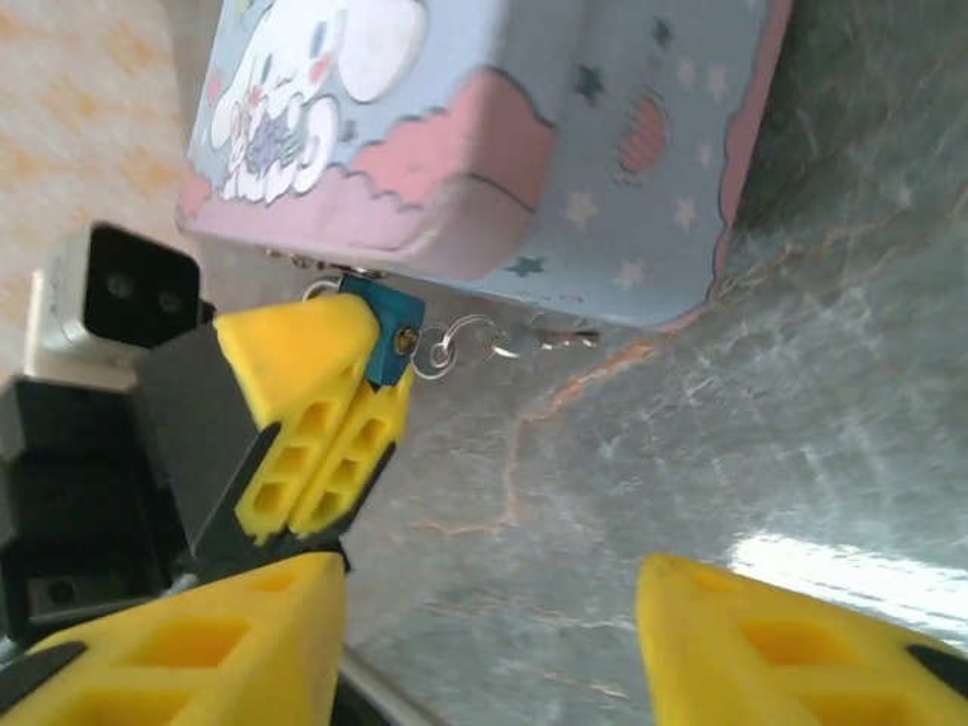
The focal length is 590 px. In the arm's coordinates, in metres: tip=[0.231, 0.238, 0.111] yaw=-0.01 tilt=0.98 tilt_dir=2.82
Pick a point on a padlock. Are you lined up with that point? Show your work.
Padlock: pixel (397, 325)
Where the gripper would land if lowered straight down: (807, 453)
Error right in the picture ≈ -0.069 m
Error up in the picture ≈ 0.031 m
Picture right, in the arm's axes = (cos(yaw), sin(yaw)) = (cos(-0.01), sin(-0.01)) = (1.000, -0.010)
Picture up, in the arm's axes = (-sin(yaw), cos(yaw)) = (0.010, 1.000)
Move = error right × picture right + error up × picture up = -0.069 × (1.000, -0.010) + 0.031 × (0.010, 1.000) = (-0.069, 0.032) m
New position = tip + move = (0.231, 0.238) + (-0.069, 0.032) = (0.162, 0.270) m
Distance to move = √((-0.069)² + 0.032²) = 0.076 m
Lined up (within 0.02 m)? 0.076 ≥ 0.02, so no
